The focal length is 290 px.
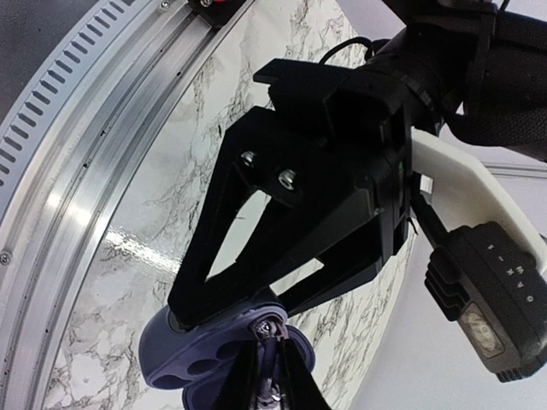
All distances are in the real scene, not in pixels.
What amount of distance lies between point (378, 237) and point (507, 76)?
0.10 m

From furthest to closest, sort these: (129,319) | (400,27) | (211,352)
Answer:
(400,27) > (129,319) > (211,352)

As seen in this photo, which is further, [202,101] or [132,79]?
[202,101]

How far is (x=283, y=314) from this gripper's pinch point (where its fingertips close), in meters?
0.01

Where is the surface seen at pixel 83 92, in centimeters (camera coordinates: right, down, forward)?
(-15.6, -9.4, 20.6)

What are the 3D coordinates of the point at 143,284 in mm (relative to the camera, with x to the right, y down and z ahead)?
(-118, 78, 259)

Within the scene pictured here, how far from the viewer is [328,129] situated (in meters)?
0.09

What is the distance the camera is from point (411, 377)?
594mm

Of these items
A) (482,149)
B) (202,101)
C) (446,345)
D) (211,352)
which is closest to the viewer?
(211,352)

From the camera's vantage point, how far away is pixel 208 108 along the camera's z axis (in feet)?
0.95

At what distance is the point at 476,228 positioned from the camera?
0.08 meters

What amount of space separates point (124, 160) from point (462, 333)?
78.1 cm

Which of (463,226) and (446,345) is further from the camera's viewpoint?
(446,345)

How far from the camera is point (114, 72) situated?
0.727 ft

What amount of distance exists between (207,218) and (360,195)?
0.06 meters

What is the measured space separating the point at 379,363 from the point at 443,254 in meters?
0.75

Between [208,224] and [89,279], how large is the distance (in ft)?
0.61

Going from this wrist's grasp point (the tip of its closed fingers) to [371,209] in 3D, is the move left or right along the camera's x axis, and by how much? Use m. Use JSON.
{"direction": "right", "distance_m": 0.033}

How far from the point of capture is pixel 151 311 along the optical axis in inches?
10.49

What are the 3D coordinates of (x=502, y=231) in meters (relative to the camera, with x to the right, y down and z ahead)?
(0.073, 0.009, 0.071)

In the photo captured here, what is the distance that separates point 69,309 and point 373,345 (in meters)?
0.67

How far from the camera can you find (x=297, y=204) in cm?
9.1

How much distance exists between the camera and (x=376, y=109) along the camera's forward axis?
0.08 metres

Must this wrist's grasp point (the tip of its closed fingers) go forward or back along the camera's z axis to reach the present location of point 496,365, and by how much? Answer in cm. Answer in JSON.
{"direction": "back", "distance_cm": 2.7}

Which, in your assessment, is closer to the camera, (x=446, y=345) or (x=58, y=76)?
(x=58, y=76)

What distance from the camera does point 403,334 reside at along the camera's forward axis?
0.67m

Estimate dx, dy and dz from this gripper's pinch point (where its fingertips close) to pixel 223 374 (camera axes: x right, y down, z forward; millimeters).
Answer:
(-19, 19, 13)
